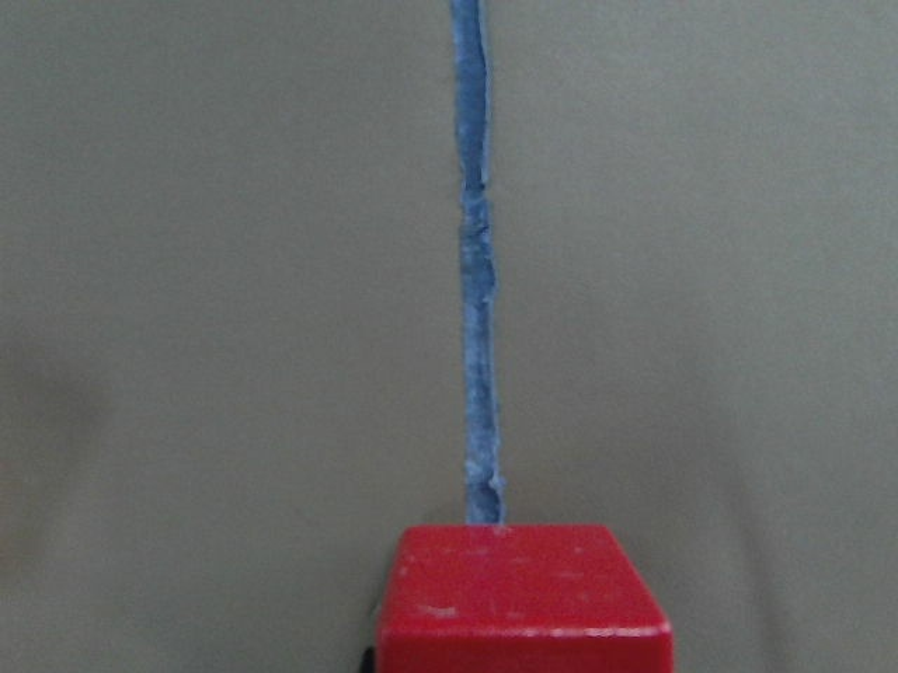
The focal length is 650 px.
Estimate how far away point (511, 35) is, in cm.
16.7
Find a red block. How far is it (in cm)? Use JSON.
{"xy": [491, 599], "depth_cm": 11.5}
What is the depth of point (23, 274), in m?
0.166
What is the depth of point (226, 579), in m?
0.164
